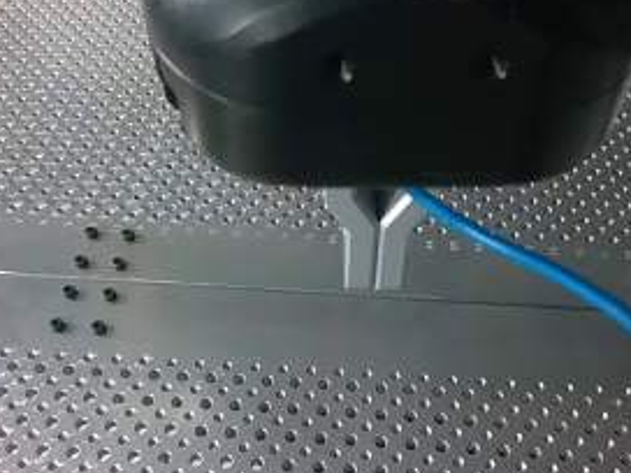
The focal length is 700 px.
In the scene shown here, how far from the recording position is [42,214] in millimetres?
593

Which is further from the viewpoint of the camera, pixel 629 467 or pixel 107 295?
pixel 107 295

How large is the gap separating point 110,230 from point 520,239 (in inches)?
13.31

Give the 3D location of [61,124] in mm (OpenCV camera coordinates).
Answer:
(-239, -106, 668)

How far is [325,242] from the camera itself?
0.58 meters

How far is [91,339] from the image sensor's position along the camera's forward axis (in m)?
0.51

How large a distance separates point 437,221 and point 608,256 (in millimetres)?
139

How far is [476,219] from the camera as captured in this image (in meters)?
0.59

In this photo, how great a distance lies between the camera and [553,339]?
51.8 cm

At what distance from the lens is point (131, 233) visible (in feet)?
1.90

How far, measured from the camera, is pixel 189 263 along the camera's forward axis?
56.1 centimetres

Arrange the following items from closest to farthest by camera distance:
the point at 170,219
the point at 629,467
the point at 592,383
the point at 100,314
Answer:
1. the point at 629,467
2. the point at 592,383
3. the point at 100,314
4. the point at 170,219

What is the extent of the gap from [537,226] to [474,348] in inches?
5.44

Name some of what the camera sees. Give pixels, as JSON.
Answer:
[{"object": "cable", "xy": [569, 281]}]

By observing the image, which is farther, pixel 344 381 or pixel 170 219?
pixel 170 219

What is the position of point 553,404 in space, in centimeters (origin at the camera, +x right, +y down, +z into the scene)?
(16.3, 11.6, 48.3)

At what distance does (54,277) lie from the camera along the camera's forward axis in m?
0.55

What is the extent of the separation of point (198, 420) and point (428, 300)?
0.637 feet
